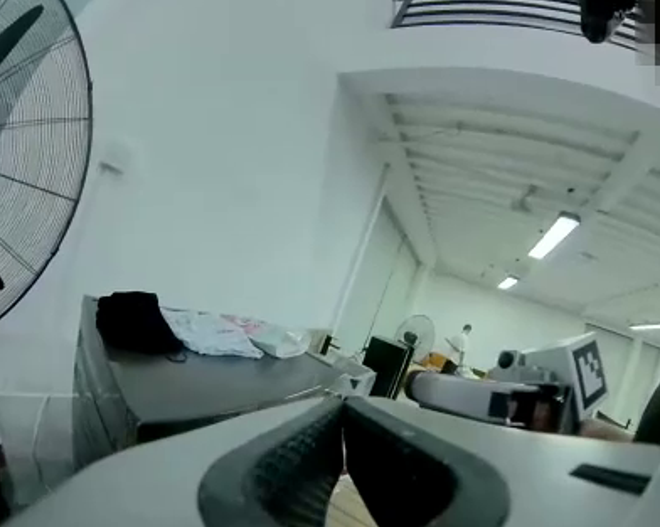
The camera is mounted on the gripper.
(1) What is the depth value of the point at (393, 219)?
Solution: Close to 3.39 meters.
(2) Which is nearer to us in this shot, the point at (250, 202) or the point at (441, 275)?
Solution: The point at (250, 202) is closer.
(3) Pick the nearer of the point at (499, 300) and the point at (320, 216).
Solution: Closer: the point at (320, 216)
